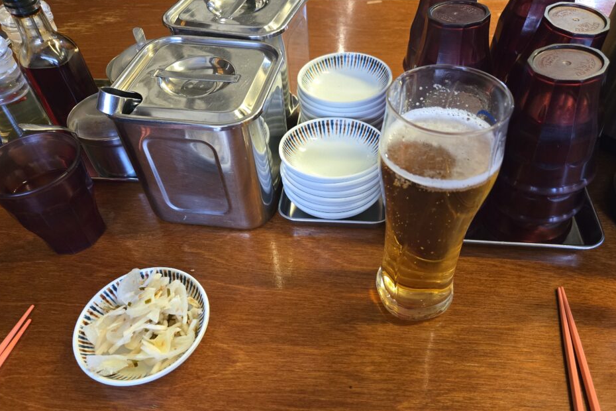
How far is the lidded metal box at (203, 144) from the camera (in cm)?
41.7
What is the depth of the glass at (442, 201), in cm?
30.2
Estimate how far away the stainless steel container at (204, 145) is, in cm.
41.7
